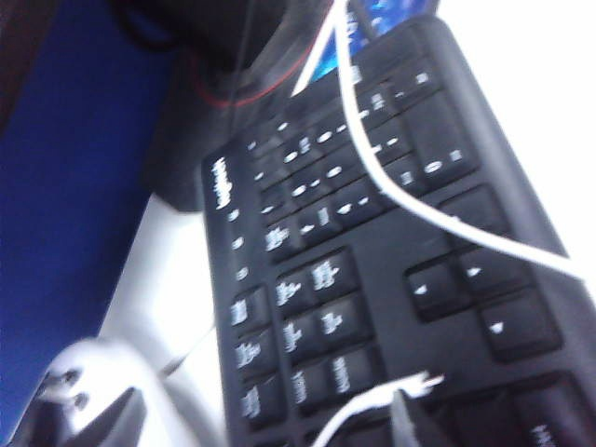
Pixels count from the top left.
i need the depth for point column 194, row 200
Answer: Approximately 281mm
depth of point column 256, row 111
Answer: Approximately 266mm
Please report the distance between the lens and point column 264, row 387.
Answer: Approximately 176mm
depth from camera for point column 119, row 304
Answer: Approximately 310mm
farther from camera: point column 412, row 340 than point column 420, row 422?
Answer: Yes
